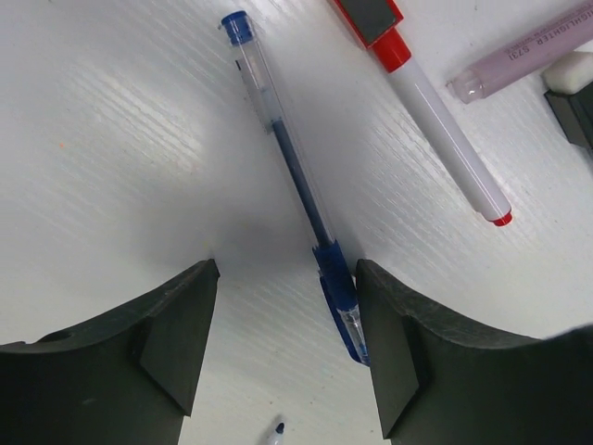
The white pen barrel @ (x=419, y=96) is at a depth of 12 centimeters.
The depth of the blue cap @ (x=235, y=22) is 11 centimeters.
The off-center distance of the white pen barrel from the gripper centerline is 4 centimeters to the right.
